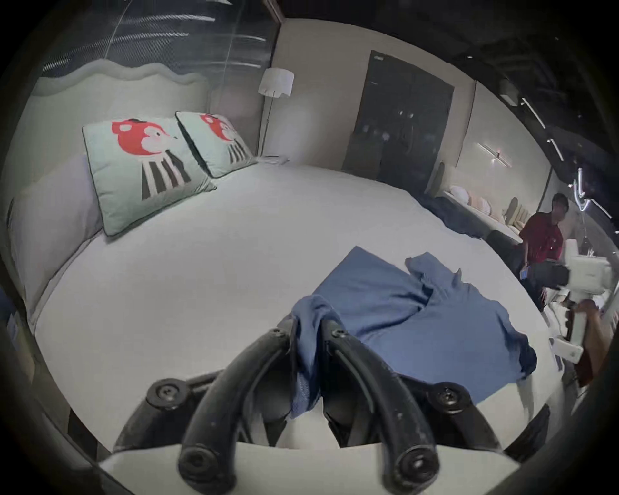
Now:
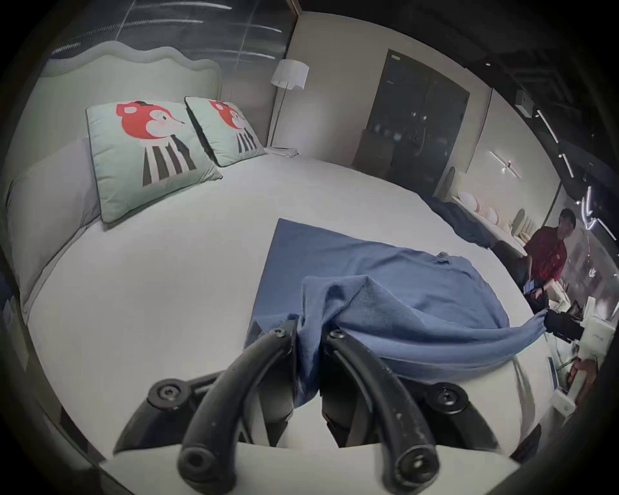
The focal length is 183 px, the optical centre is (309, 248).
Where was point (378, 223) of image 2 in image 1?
[368, 221]
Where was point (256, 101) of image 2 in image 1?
[245, 111]
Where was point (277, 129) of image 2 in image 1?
[266, 137]
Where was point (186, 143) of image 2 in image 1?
[180, 157]
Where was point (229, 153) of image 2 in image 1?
[221, 164]
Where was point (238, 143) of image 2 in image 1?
[229, 154]
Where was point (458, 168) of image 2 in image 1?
[447, 163]
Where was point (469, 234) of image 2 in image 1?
[460, 225]
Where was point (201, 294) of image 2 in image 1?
[204, 295]
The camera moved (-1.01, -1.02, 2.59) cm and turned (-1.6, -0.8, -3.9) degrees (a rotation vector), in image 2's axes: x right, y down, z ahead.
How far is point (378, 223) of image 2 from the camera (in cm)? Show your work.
Match in image 1: (368, 221)
Lens distortion: small
With the camera's turn undone = (368, 221) rotated by (1.6, 0.8, 3.9) degrees = (373, 220)
Shift in x = 373 - 378 = -5 px, too small to triangulate
Estimated depth: about 52.6 cm
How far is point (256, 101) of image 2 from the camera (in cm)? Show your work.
Match in image 1: (245, 111)
Lens distortion: too large to triangulate
Estimated depth: about 162.8 cm
